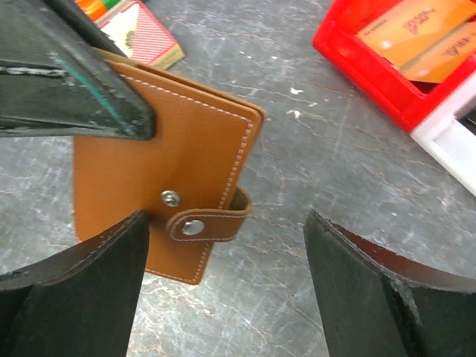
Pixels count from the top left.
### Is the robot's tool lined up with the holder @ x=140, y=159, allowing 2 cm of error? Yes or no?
no

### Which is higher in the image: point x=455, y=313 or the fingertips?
the fingertips

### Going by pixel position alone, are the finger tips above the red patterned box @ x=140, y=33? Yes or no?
no

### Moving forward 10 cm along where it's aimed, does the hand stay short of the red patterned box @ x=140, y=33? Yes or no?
yes

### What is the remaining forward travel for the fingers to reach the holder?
1.1 cm

